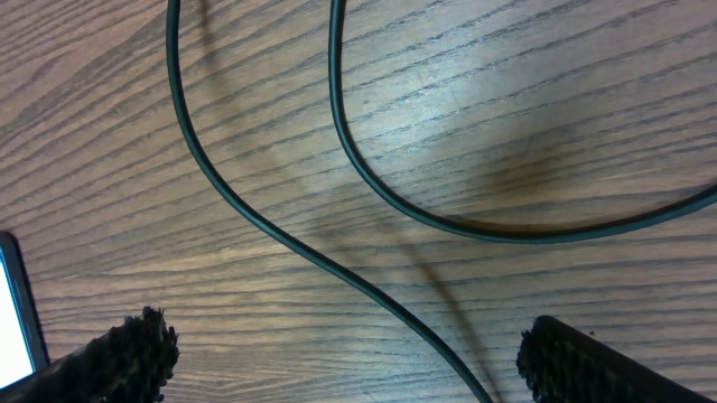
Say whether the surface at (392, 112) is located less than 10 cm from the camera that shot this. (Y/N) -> N.
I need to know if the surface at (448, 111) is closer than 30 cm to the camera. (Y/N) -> Y.
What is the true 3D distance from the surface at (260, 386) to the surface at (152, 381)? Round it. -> Roughly 12 cm in a straight line.
